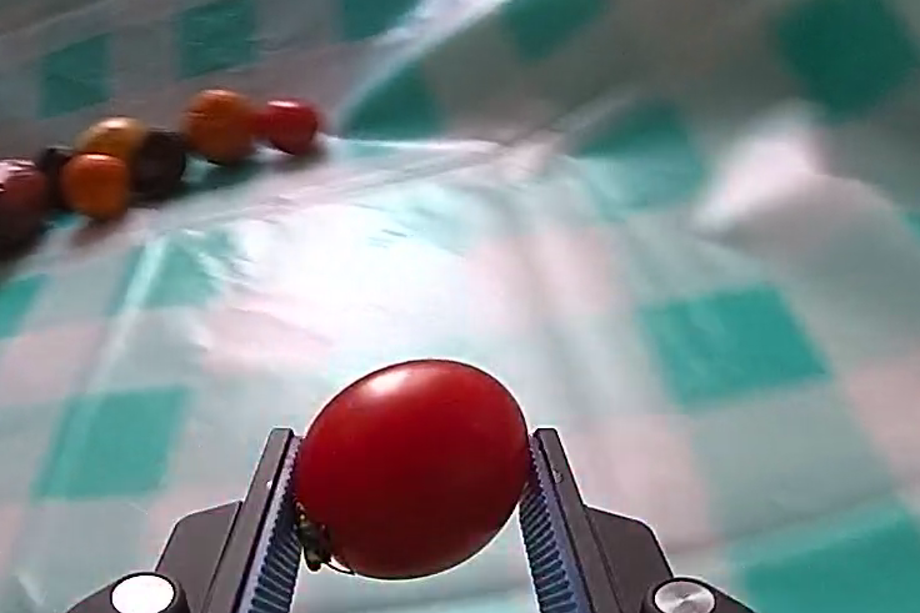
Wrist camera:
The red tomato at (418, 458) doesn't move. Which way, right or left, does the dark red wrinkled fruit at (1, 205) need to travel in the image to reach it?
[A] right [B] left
[A]
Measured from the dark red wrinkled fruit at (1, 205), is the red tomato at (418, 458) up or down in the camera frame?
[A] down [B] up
[A]
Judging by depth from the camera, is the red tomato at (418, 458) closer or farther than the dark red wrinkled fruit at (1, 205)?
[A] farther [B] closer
[B]
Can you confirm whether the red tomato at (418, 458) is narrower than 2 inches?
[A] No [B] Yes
[B]
